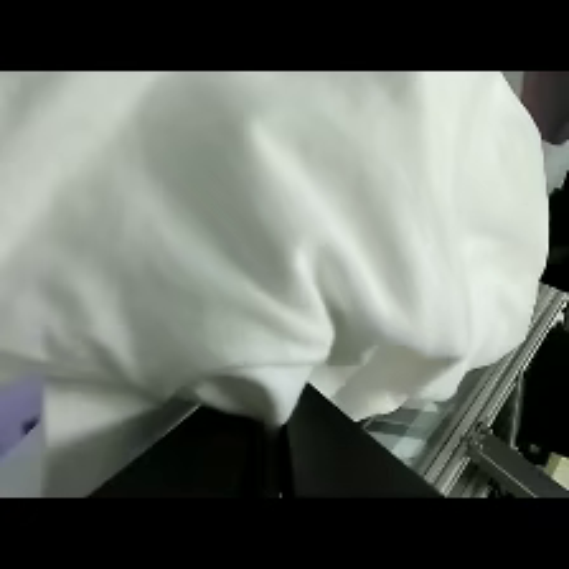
Query: Tell me the distance between the camera and the spot at pixel 453,483. In centimetres, please.
Result: Approximately 54.5 cm
Query: What's the range from the camera to the spot at pixel 430,478? In centimetres, please.
Result: Approximately 52.4 cm
Query: Between the spot at pixel 466,443 and the spot at pixel 544,328, which is nearer the lens?
Result: The spot at pixel 466,443
Query: Let me know the depth of the spot at pixel 440,453. In centimetres, please.
Result: Approximately 53.8 cm
Query: Tell me how far into the scene the spot at pixel 455,445 sits, measured from the camera. In centimetres, please.
Result: Approximately 55.1 cm
Query: depth of the spot at pixel 448,420
In centimetres, please.
Result: Approximately 55.2 cm
Query: distance the spot at pixel 440,453 and the spot at pixel 455,445
In centimetres, please.
Result: Approximately 2.2 cm
